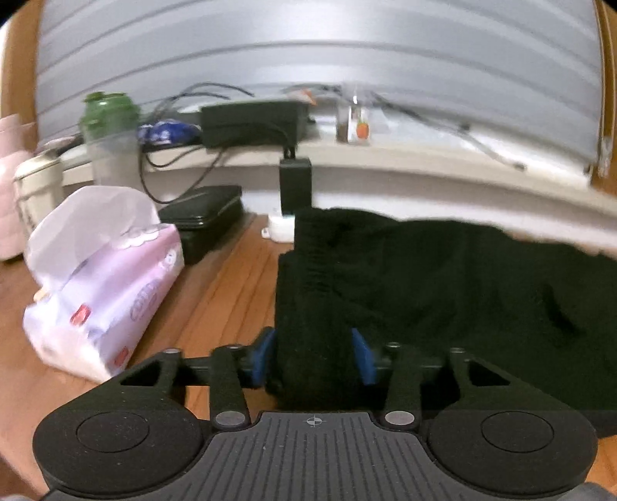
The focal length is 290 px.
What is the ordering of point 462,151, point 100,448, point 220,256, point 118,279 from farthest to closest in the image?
point 462,151, point 220,256, point 118,279, point 100,448

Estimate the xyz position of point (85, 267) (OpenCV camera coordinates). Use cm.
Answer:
(-16.4, 0.3, 15.9)

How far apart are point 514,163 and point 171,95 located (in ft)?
1.908

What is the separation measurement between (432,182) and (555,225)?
0.279 metres

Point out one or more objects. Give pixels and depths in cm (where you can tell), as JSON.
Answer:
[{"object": "green-lidded bottle", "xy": [110, 135], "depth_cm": 27.2}, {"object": "black garment", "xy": [463, 289]}, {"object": "pink tissue pack", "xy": [104, 285], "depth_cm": 16.6}, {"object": "black case", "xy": [204, 220], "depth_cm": 28.2}, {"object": "black box", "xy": [251, 123], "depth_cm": 31.7}, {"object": "wooden table", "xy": [216, 293], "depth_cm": 25.4}]

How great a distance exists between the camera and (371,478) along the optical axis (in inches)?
1.53

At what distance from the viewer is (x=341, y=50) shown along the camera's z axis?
1.175 ft

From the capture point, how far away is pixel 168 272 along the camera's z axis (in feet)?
0.776

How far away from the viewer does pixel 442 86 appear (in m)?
0.371

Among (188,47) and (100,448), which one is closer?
(100,448)

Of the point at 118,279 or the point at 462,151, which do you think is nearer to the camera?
the point at 118,279

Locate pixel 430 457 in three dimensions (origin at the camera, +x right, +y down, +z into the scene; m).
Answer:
(0.023, 0.038, 0.044)

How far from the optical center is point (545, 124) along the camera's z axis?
369 mm

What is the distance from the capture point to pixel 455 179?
38.3cm

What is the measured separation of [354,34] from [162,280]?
43.2cm

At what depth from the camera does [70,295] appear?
139mm

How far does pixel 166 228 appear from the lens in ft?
0.801

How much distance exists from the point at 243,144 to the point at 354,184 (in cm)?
16.4
